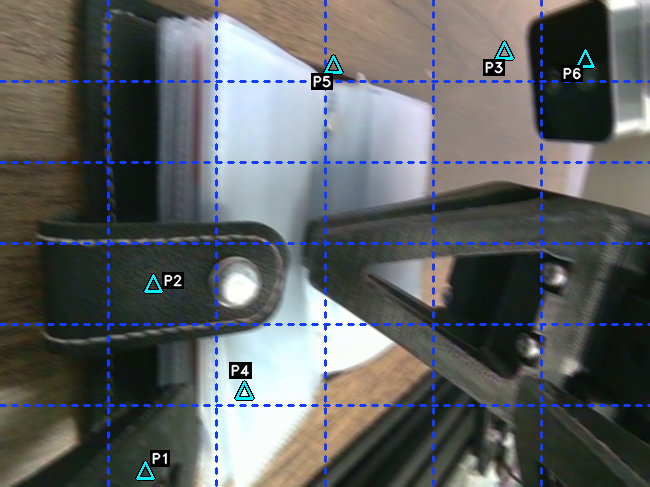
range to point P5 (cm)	16
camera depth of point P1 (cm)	7
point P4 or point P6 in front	point P4
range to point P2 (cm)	9
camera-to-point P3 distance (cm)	31
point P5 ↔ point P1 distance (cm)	13
